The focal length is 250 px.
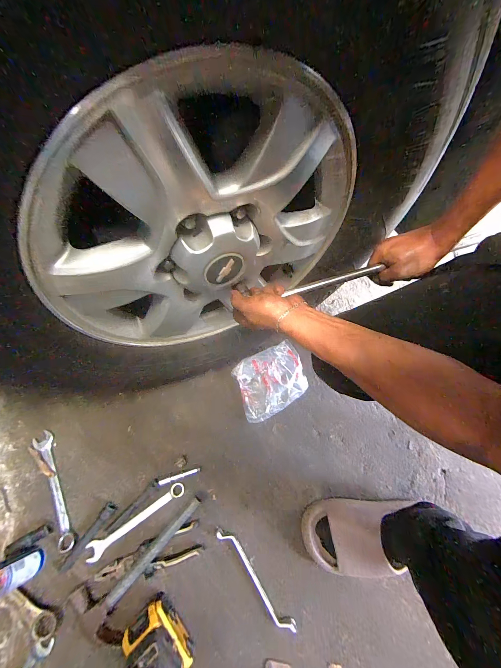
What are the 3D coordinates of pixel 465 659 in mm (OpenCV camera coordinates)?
(203, 308, 241)

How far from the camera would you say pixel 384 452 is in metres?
0.591

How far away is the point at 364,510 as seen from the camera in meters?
0.528

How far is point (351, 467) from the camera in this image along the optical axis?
22.91 inches

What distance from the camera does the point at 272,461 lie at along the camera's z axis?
0.596 metres

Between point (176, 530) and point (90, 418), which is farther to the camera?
point (90, 418)

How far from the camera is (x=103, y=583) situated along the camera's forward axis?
488 mm

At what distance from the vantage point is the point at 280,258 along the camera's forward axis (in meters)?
0.436

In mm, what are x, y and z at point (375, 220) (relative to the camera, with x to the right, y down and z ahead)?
(206, -187, 420)

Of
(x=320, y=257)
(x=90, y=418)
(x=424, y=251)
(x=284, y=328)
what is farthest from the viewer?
(x=90, y=418)

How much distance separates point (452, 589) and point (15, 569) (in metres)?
0.669

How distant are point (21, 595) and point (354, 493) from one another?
0.686 m

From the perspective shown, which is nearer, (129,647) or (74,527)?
(129,647)

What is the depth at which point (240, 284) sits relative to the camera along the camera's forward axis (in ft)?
1.374

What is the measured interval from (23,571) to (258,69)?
0.804 metres

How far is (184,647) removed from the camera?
0.436m

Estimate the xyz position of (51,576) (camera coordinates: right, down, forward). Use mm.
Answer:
(-389, 474, 497)

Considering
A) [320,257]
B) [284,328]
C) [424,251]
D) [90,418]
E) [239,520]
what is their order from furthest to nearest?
[90,418] → [239,520] → [320,257] → [424,251] → [284,328]

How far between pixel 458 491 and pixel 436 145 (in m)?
0.653

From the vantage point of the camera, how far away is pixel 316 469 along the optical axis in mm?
583

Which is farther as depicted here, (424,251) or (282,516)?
(282,516)

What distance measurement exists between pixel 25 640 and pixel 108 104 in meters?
0.836

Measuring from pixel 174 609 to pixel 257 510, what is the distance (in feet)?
0.739
